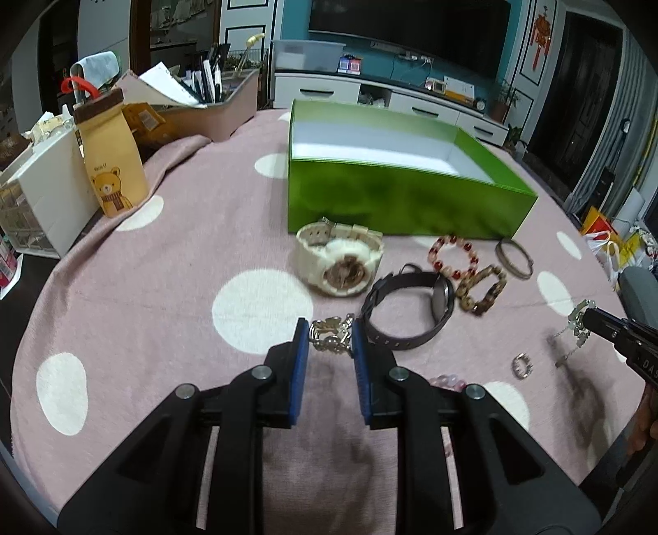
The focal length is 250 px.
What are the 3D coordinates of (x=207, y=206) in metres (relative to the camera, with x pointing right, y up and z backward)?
(-0.125, 0.056, -0.235)

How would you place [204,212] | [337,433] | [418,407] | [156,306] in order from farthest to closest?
[204,212] → [156,306] → [337,433] → [418,407]

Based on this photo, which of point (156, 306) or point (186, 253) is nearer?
point (156, 306)

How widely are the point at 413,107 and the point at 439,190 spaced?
72.55 inches

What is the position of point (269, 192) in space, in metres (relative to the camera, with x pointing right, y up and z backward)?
(-0.063, 0.073, -0.260)

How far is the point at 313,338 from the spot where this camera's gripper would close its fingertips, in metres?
0.01

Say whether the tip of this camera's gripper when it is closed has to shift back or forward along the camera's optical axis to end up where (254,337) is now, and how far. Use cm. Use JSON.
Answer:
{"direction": "forward", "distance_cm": 2.4}

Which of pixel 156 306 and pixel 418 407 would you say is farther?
pixel 156 306

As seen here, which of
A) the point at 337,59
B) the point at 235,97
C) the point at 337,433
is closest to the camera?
the point at 337,433

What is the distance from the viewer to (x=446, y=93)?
5.405 ft

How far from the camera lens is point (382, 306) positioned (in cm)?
18.3

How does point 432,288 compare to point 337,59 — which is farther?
point 337,59

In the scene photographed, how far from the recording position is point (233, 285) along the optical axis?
17.9 centimetres

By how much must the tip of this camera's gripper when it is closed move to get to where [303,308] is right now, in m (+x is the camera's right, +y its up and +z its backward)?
(-0.017, 0.001, -0.044)

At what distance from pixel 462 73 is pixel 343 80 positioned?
3.775 feet

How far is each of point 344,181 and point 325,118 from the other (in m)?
0.20

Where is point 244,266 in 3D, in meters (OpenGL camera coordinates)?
(-0.067, -0.004, -0.192)

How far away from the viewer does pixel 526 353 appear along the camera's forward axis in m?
0.16

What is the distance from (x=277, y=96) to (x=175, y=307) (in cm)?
180.1

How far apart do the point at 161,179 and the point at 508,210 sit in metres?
0.42

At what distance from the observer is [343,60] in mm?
1388

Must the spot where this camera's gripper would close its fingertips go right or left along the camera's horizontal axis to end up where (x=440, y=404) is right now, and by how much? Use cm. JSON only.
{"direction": "right", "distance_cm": 3.6}

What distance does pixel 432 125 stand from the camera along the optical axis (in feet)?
1.11

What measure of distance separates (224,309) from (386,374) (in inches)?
5.00

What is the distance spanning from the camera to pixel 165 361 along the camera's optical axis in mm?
131

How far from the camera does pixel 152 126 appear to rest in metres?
0.26

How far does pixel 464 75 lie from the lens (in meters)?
1.54
